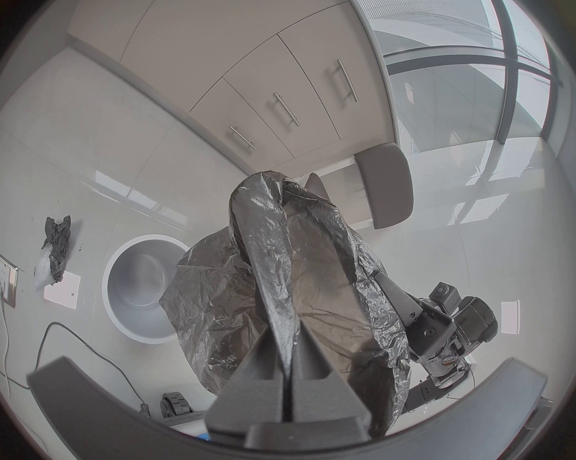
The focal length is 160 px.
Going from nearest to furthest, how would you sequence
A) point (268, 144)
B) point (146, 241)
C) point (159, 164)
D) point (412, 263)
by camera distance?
1. point (146, 241)
2. point (159, 164)
3. point (268, 144)
4. point (412, 263)

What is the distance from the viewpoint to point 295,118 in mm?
516

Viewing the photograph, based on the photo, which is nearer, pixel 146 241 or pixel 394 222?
pixel 146 241

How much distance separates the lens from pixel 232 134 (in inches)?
23.95

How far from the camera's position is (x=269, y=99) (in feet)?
1.546

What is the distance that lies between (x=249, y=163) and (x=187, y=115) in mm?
364

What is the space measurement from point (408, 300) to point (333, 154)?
68.5 centimetres

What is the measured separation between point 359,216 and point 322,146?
687mm

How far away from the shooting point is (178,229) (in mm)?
544

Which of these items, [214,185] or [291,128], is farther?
[214,185]

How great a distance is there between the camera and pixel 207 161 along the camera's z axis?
696mm

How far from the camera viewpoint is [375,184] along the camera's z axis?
0.609 metres

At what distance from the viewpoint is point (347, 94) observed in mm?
428

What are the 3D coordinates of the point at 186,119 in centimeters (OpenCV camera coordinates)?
(-45.2, -49.8, 56.8)

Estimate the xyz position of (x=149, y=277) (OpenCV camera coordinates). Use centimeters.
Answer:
(-45.5, 15.5, 42.0)

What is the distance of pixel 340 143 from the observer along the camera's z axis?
2.029ft

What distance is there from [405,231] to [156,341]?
1.383m

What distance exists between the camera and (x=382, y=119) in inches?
19.03

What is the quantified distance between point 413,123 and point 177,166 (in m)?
1.471

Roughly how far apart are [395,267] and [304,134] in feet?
3.282

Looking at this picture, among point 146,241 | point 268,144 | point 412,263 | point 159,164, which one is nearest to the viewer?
point 146,241

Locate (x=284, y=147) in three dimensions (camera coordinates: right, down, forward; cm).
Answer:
(-1.4, -36.4, 66.7)
